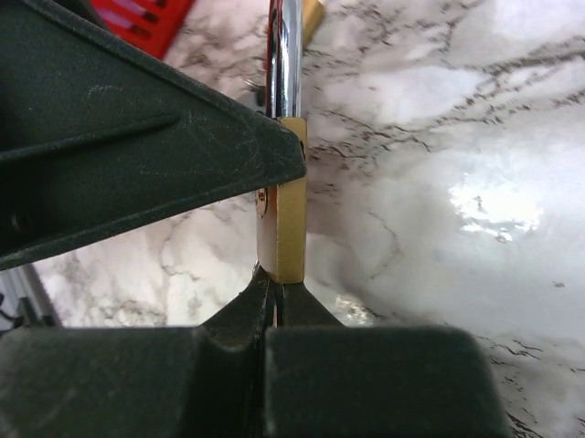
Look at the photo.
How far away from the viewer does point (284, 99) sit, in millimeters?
~115 millimeters
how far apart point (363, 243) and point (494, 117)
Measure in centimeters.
~7 centimeters
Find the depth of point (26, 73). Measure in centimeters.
~8 centimeters
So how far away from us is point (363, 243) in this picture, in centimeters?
~16 centimeters
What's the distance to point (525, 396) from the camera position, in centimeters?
~11 centimeters
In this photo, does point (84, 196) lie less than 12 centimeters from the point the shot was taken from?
Yes
